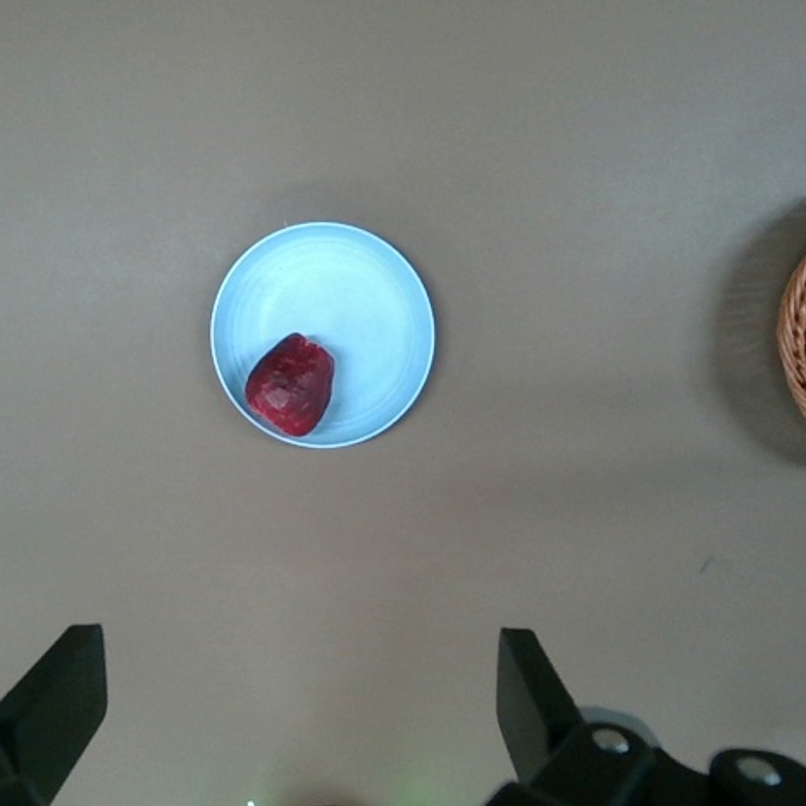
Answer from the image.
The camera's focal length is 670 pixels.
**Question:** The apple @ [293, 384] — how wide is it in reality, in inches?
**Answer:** 2.7 inches

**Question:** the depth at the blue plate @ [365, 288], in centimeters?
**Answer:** 60.1 centimeters

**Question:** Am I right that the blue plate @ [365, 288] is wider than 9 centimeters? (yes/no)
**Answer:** yes

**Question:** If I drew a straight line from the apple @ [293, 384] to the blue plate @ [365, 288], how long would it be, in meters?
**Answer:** 0.118 meters

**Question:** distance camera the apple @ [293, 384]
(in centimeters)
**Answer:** 55.4 centimeters

